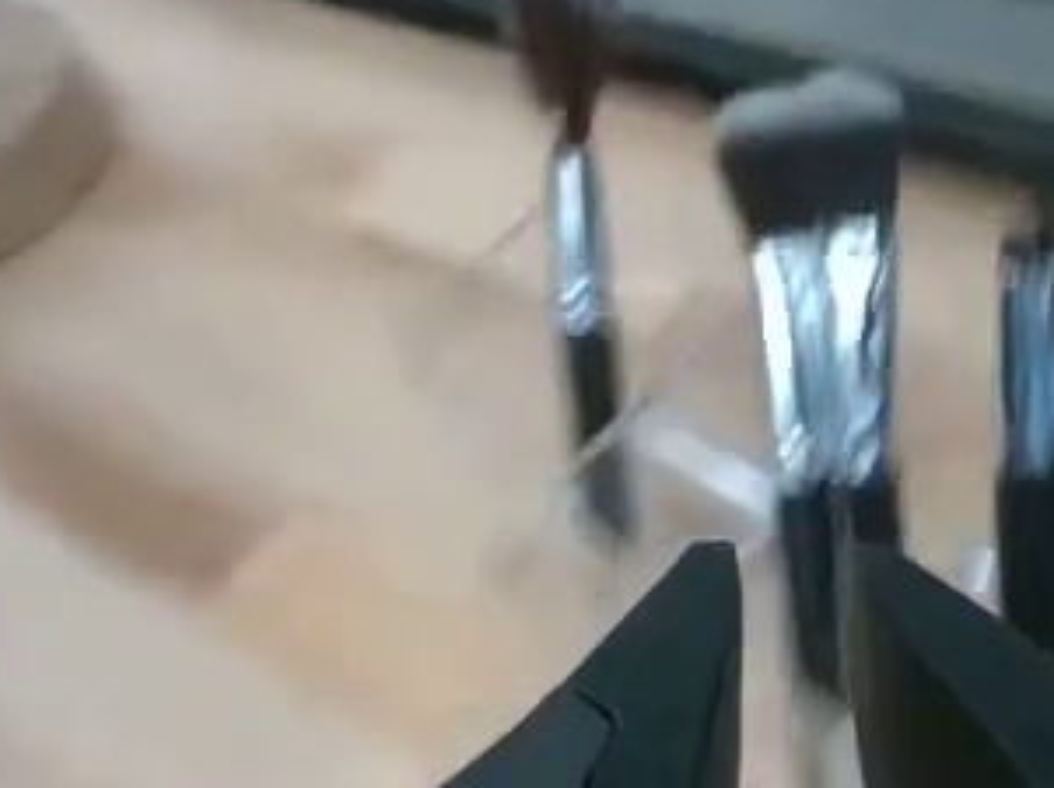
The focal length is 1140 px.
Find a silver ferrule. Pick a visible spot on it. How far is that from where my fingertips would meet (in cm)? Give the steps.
Where the fingertips would meet: pixel (792, 583), depth ≈ 10.9 cm
Silver ferrule: pixel (576, 176), depth ≈ 23.6 cm
Forward = object depth − fingertip depth = 23.6 − 10.9 = 12.7 cm
Right of the fingertips ≈ -3.2 cm
Down from the fingertips ≈ -6.2 cm
Total distance = √(forward² + right² + down²) = √(12.7² + (-3.2)² + (-6.2)²) = 14.5 cm
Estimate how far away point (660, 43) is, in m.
0.390
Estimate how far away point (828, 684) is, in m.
0.218
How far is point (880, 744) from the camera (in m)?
0.090
